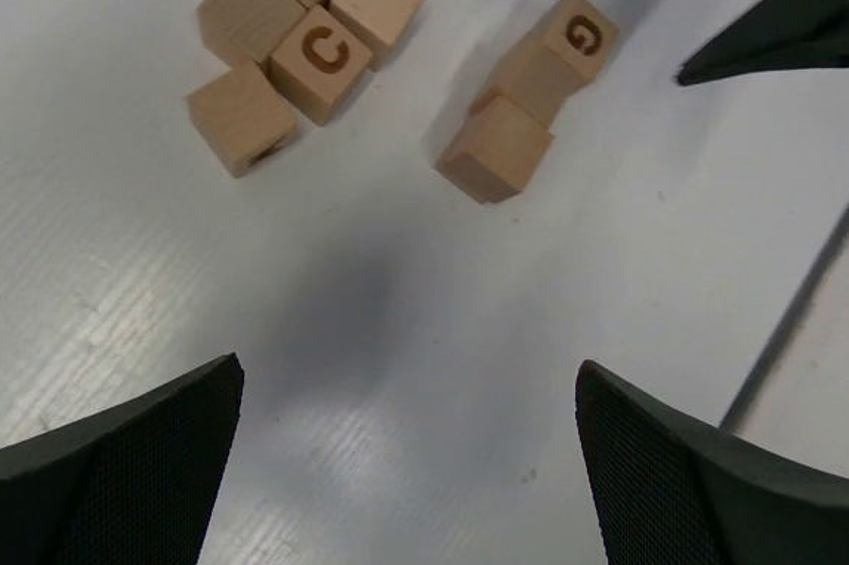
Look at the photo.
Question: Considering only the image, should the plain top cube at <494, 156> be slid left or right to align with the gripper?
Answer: left

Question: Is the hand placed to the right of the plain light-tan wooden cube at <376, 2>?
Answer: yep

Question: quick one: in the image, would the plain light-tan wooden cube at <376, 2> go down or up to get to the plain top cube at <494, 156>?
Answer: down

